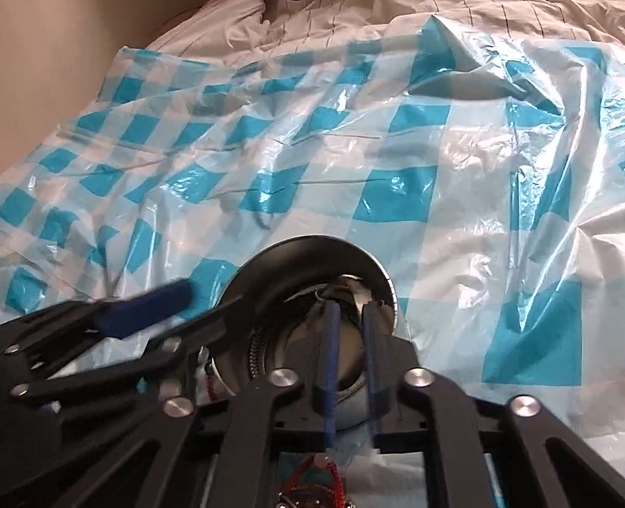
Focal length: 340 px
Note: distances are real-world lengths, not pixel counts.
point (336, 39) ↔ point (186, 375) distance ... 22.0 in.
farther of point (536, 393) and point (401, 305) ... Point (401, 305).
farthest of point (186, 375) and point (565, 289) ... Point (565, 289).
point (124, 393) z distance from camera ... 3.5 in.
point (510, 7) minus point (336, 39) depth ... -5.7 in.
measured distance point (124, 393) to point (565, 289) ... 7.7 in.
